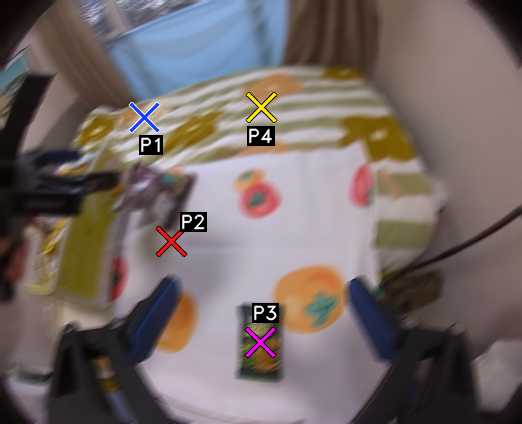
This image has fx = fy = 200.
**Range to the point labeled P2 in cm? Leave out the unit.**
28.4

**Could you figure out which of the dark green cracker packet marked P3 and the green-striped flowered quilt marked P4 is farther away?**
green-striped flowered quilt

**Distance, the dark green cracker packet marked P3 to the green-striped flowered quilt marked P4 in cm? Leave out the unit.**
78.5

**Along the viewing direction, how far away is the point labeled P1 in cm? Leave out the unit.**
88.0

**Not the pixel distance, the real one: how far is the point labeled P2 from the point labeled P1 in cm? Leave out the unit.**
101.2

